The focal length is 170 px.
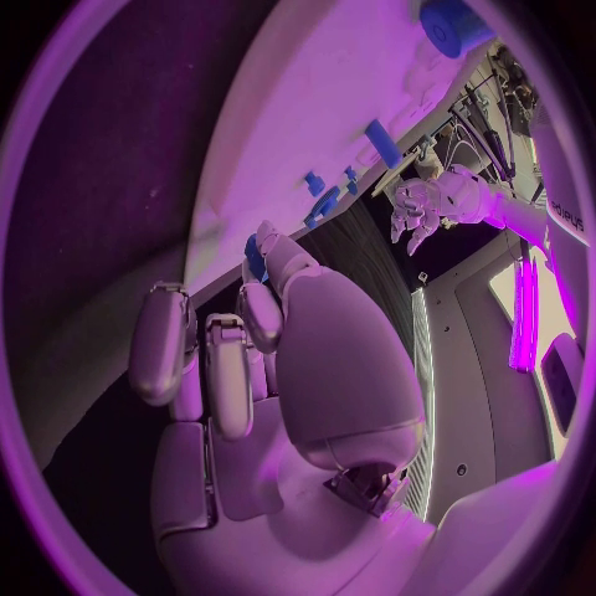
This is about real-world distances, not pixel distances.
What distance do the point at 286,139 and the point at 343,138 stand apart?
0.218ft

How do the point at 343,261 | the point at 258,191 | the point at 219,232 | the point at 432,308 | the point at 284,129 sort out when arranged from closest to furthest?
the point at 284,129, the point at 258,191, the point at 219,232, the point at 343,261, the point at 432,308

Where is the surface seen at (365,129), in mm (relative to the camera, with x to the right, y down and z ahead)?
(63, -118, 110)

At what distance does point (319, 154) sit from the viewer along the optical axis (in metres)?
0.103

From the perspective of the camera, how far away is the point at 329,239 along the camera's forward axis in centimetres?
123.7

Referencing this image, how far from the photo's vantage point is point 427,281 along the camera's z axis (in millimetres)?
2485

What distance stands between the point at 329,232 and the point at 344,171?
1.114 metres

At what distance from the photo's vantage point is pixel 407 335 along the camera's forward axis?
5.818ft

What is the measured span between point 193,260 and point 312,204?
19.4 cm

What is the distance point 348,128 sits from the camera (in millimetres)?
93

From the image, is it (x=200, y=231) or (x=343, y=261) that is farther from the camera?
(x=343, y=261)

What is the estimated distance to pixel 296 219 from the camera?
254mm

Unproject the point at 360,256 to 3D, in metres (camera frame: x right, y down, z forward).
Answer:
(0.662, -0.330, 1.548)

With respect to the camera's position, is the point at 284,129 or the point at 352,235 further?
the point at 352,235

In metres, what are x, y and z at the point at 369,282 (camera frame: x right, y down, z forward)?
(0.709, -0.118, 1.463)

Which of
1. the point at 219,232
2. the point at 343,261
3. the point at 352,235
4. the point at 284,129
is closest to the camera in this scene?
the point at 284,129

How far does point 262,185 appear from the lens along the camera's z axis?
88 mm

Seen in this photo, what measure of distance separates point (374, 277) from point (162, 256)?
1.784 metres

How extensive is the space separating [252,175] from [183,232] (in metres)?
0.058

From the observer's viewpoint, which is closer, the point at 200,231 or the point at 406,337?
the point at 200,231

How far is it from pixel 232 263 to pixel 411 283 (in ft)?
10.631

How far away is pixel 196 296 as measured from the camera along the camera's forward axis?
197 millimetres

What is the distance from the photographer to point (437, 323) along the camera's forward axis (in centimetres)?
180.2
